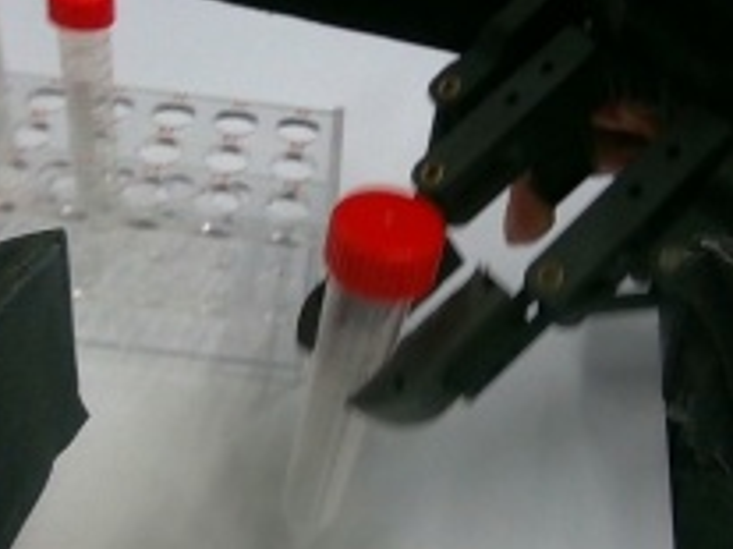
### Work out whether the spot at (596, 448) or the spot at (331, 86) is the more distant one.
The spot at (331, 86)

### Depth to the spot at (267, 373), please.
11.6 inches

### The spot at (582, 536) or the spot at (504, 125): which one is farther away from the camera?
The spot at (582, 536)

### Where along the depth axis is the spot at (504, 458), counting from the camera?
11.2 inches

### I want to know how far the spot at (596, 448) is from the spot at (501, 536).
2.2 inches

